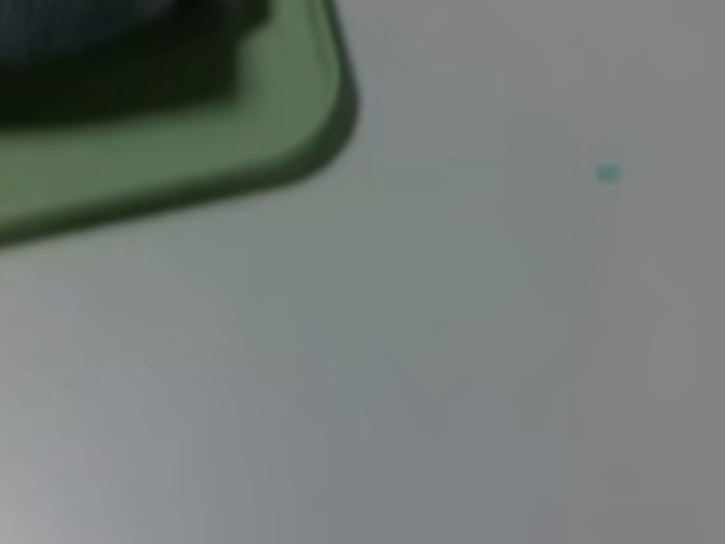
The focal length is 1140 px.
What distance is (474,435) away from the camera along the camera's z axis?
343 millimetres

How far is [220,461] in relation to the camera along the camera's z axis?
1.115 ft

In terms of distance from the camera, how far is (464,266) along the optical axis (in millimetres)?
370

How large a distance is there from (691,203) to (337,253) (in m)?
0.12

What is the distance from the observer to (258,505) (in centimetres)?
33.3

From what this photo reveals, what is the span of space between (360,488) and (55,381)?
3.95 inches

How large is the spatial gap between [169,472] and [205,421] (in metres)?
0.02

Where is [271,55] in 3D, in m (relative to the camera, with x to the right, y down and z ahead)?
(-0.031, -0.075, 0.398)

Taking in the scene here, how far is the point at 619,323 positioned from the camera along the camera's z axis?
360 millimetres

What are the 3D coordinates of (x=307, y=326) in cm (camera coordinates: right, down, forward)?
(-1.7, 1.7, 36.1)

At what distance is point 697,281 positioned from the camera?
36.6 centimetres

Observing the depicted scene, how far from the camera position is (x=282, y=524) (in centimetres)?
33.0

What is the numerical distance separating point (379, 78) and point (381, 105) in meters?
0.01

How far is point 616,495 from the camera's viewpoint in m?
0.33

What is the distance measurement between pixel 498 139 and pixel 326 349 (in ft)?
0.32

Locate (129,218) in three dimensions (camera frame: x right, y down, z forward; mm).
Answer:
(-77, -18, 379)

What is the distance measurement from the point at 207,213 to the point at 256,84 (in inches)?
1.91

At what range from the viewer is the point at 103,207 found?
0.37 metres
